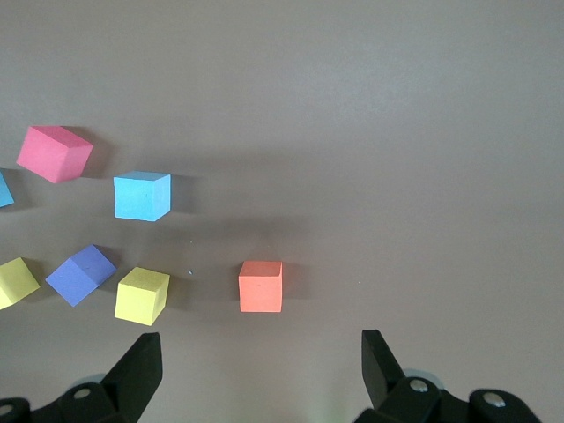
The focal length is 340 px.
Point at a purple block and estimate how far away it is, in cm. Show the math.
Location: (86, 269)
Endpoints: (67, 259), (94, 289)
Size in the image = sqrt((94 - 67)**2 + (289 - 259)**2) = 40 px
Real size ~ 6.1 cm
Depth = focal length * real size / size in the image = 340 * 6.1 / 40 = 51.9 cm
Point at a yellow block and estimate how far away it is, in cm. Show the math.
Location: (142, 291)
Endpoints: (135, 322), (147, 269)
Size in the image = sqrt((147 - 135)**2 + (322 - 269)**2) = 54 px
Real size ~ 8.4 cm
Depth = focal length * real size / size in the image = 340 * 8.4 / 54 = 52.9 cm
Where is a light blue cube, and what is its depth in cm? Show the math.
Location: (142, 191)
Endpoints: (116, 195), (170, 197)
Size in the image = sqrt((170 - 116)**2 + (197 - 195)**2) = 54 px
Real size ~ 7.6 cm
Depth = focal length * real size / size in the image = 340 * 7.6 / 54 = 47.9 cm
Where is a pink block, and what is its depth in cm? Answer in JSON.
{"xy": [54, 153], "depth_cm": 47.1}
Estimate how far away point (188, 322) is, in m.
0.600
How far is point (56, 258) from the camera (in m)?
0.580
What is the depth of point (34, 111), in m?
0.514
